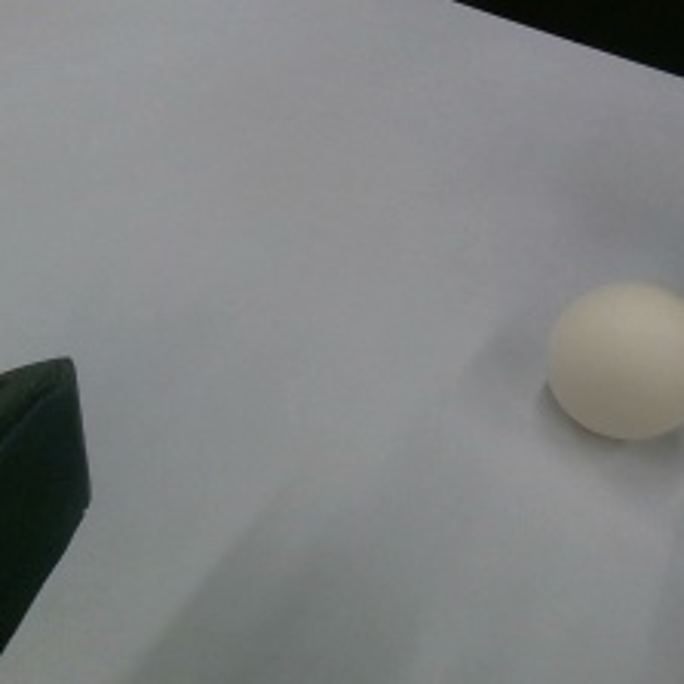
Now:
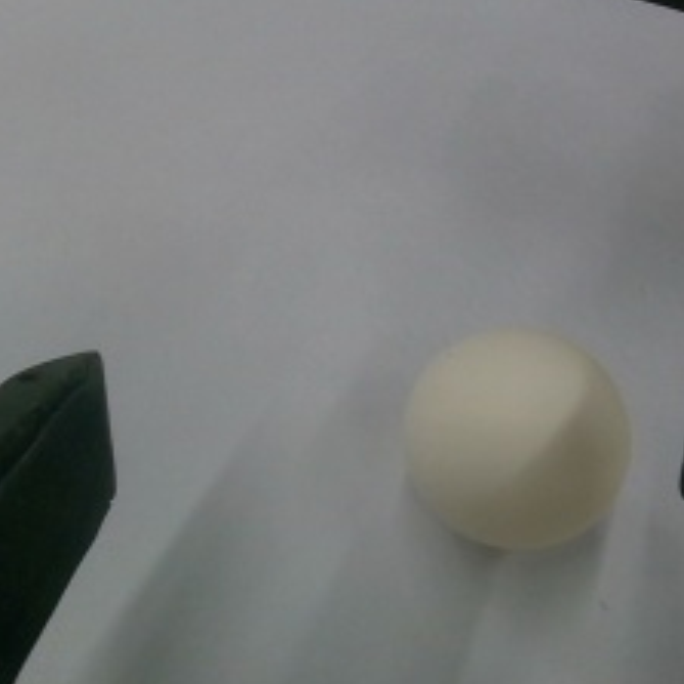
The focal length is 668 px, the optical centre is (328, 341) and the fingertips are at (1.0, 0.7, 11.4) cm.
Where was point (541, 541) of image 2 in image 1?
[651, 432]
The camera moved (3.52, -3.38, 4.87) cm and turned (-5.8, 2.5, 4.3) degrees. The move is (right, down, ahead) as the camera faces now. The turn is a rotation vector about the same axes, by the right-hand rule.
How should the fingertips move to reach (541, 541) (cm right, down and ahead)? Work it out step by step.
Match in image 1: (651, 432)
Lens distortion: small
With the camera's turn undone = (651, 432) rotated by (5.8, -2.5, -4.3) degrees = (617, 340)
Parallax in y = 340 − 541 = -201 px
Pixels from centre = 340 − 341 = -1 px
Depth = (focal length × move down − pixels from centre × move ahead) / parallax = (668 × (-3.38) − (-1) × 4.87) / (-201) = (-2257.84 − (-4.87)) / (-201) = -2252.97 / (-201) = 11.2 cm
Right of the camera = (x − centre x) × depth / focal length = (541 − 328) × 11.2 / 668 = 3.6 cm
Down from the camera = (y − centre y) × depth / focal length = (541 − 341) × 11.2 / 668 = 3.4 cm
Offset = (right, down, depth) − fingertips = (3.6, 3.4, 11.2) − (1.0, 0.7, 11.4) = (2.6, 2.7, -0.2) cm
Between the fingers? no
